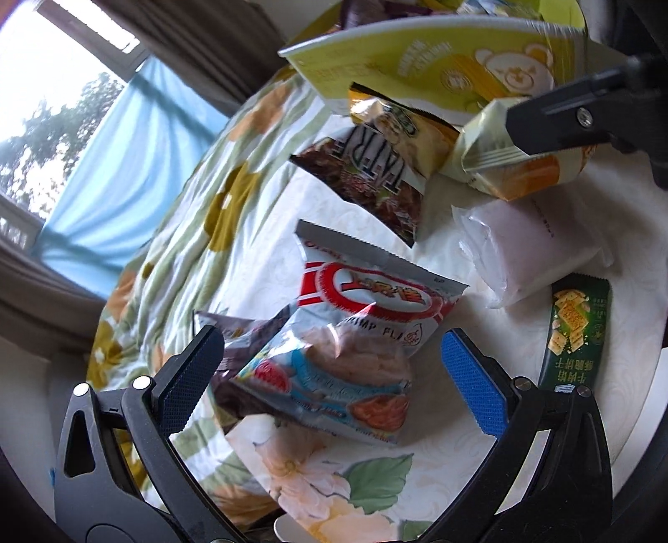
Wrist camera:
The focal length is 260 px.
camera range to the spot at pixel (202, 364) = 8.4 centimeters
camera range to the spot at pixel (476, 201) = 18.0 centimeters
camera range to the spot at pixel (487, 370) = 7.1 centimeters
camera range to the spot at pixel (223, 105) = 112.0 centimeters
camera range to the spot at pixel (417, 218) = 19.2 centimeters
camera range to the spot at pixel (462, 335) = 9.6 centimeters
